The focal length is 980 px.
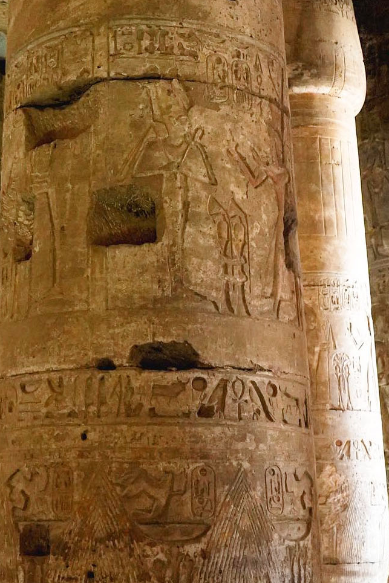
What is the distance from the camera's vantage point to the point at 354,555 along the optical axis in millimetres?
6658

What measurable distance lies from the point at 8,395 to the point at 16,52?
4.06ft

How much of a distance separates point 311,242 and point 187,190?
397cm

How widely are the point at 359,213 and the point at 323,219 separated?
382mm

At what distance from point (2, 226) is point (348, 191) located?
168 inches

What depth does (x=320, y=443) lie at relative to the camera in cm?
680

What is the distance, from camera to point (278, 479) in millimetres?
3065

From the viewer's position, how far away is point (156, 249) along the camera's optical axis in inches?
122

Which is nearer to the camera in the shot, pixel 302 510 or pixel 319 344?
pixel 302 510

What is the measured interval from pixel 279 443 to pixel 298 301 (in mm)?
548

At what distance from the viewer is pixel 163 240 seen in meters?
3.10

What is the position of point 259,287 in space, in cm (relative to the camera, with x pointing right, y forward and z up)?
(21, 321, 1)

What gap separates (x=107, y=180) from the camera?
3.15 metres

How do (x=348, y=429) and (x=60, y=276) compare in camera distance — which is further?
(x=348, y=429)

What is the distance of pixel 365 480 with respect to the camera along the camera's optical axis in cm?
685

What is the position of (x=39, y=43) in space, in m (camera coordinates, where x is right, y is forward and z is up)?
(-0.53, 3.42, 0.85)

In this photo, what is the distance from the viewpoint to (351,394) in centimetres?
691

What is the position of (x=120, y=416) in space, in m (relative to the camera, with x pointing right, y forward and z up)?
(-0.23, 2.95, -0.38)

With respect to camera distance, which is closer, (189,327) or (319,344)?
(189,327)

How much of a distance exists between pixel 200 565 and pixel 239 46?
1709mm

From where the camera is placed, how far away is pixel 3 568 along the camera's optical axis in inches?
121
